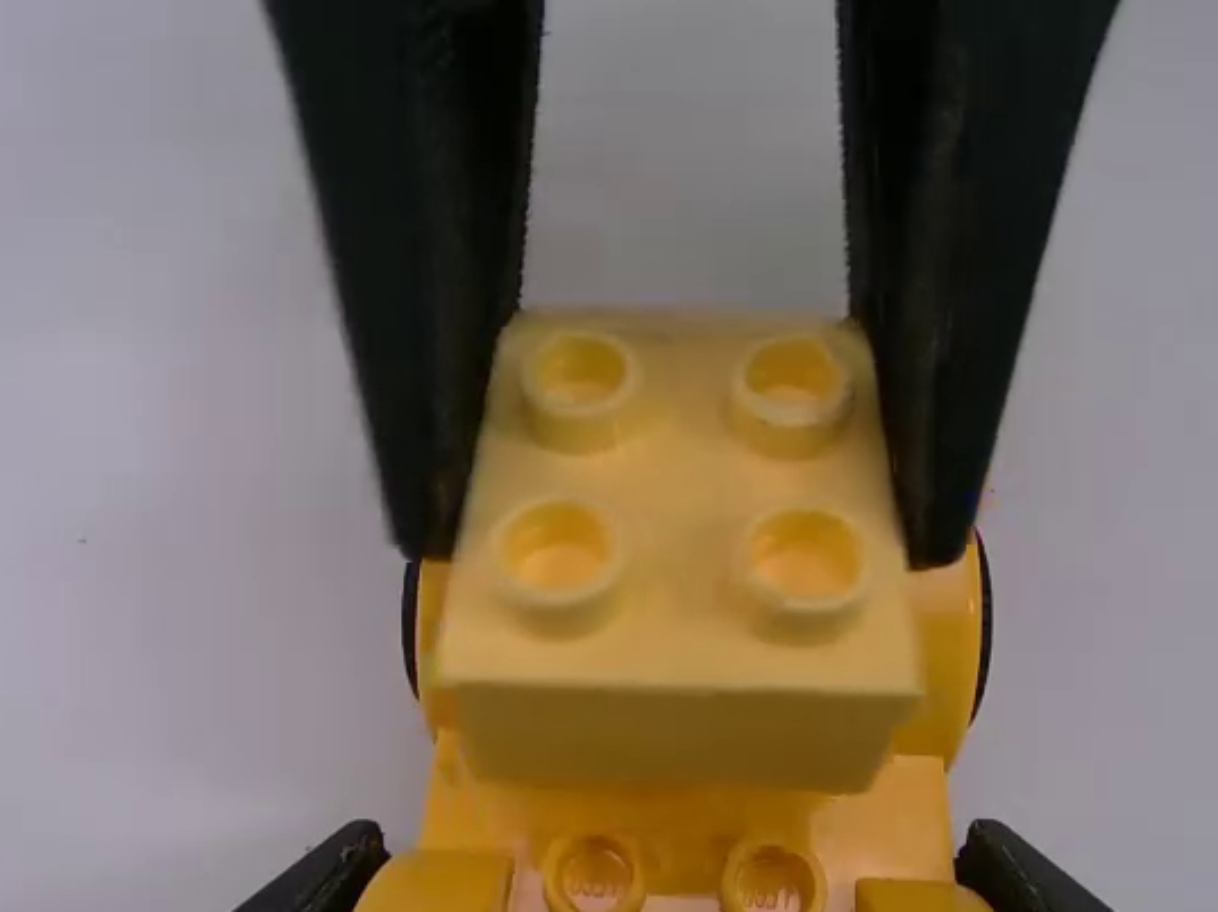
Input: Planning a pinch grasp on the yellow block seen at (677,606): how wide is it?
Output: 3 cm.
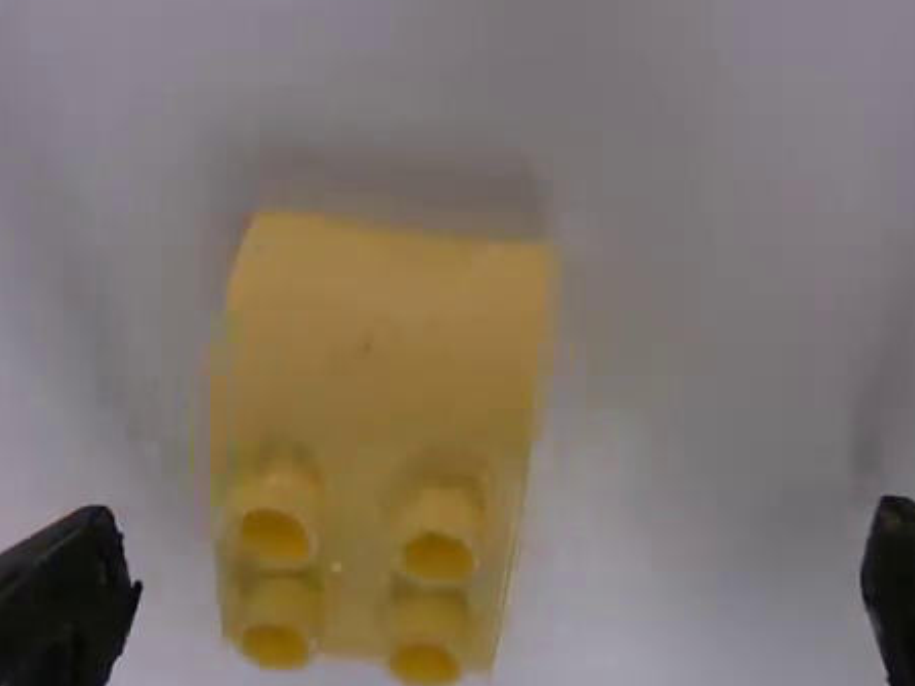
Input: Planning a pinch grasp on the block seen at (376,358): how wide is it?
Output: 3 cm.
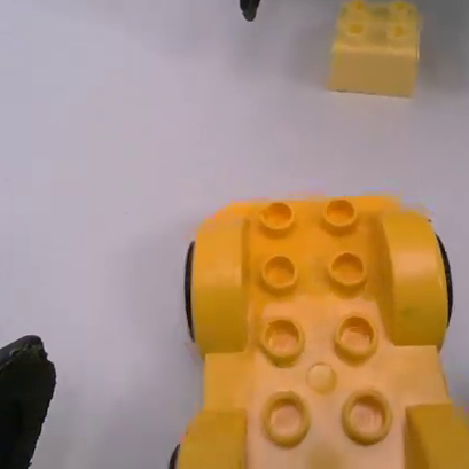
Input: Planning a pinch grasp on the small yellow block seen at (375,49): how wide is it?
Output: 3 cm.
